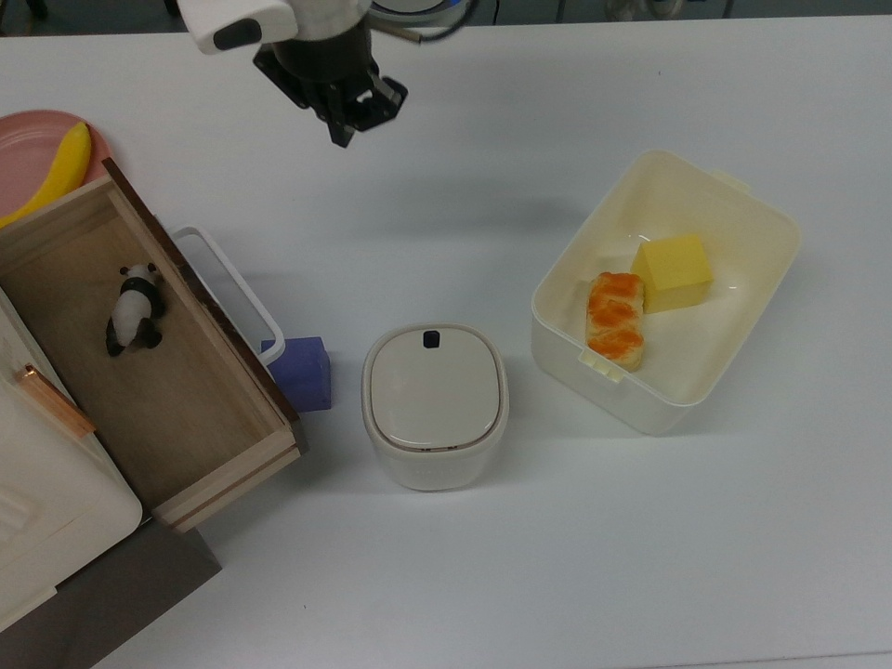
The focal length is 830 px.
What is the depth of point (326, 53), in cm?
57.6
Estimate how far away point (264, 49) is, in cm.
65.9
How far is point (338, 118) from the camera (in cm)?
69.1
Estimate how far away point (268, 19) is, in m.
0.527
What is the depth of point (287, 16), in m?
0.525
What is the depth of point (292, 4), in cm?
51.9
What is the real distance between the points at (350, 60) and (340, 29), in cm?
4.6
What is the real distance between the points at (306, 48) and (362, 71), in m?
0.058
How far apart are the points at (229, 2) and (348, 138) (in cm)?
21.3
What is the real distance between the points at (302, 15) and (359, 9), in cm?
4.2
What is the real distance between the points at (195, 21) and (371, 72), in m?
0.145
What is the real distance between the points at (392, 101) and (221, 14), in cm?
15.8
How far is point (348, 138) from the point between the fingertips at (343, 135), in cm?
1.6
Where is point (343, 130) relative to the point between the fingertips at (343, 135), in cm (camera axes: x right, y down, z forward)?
0.4, 0.2, -2.5
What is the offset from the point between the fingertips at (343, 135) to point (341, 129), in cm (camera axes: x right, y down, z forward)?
0.3, 0.2, -2.8
